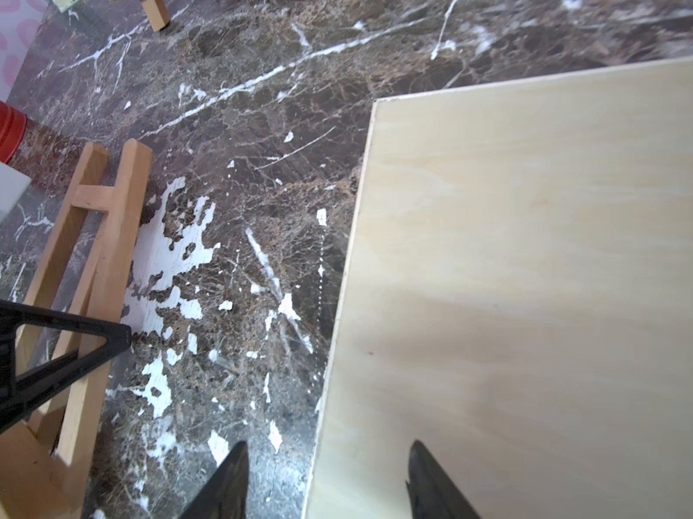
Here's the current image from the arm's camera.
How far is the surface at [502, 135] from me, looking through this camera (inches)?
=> 6.0
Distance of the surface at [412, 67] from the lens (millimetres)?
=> 188
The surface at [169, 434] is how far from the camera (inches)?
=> 7.2
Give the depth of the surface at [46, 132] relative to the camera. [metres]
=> 0.362
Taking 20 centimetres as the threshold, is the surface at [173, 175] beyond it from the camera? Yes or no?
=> Yes.
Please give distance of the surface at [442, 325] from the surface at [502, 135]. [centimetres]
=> 9.5
